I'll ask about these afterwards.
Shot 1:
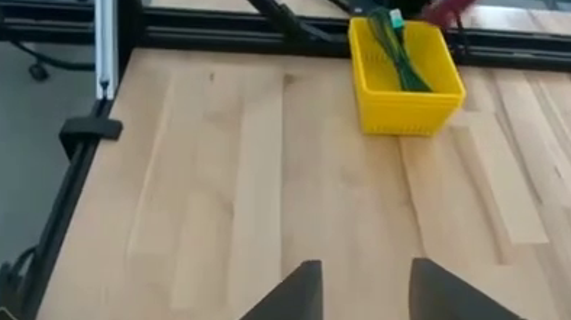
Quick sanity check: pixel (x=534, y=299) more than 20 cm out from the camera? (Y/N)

Y

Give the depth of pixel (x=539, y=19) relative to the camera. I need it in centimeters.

Somewhere near 77.9 cm.

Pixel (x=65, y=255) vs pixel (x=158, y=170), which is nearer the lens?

Closer: pixel (x=65, y=255)

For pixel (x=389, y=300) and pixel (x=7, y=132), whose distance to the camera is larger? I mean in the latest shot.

Pixel (x=7, y=132), it's more distant.

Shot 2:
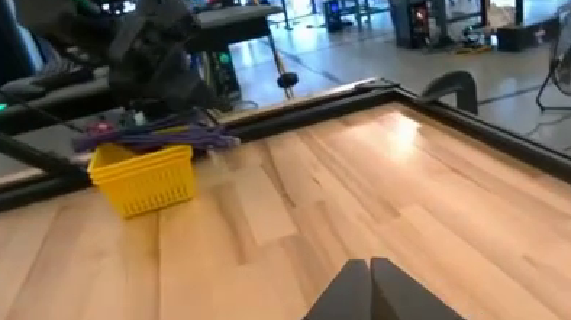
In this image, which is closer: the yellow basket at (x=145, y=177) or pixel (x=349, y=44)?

The yellow basket at (x=145, y=177) is closest.

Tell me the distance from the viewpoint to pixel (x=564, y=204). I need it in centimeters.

39.5 cm or so.

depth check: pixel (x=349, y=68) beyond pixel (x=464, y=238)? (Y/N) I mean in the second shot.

Y

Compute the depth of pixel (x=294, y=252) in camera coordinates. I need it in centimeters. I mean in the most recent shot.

It's 42.1 cm away.

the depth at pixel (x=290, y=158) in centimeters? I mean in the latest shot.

Depth: 64.1 cm.

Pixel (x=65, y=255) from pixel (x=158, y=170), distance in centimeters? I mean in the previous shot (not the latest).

Straight line: 12.4 cm.

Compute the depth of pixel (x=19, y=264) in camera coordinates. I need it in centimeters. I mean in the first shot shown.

I'd estimate 39.4 cm.

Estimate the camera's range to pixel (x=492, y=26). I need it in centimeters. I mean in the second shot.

About 439.3 cm from the camera.

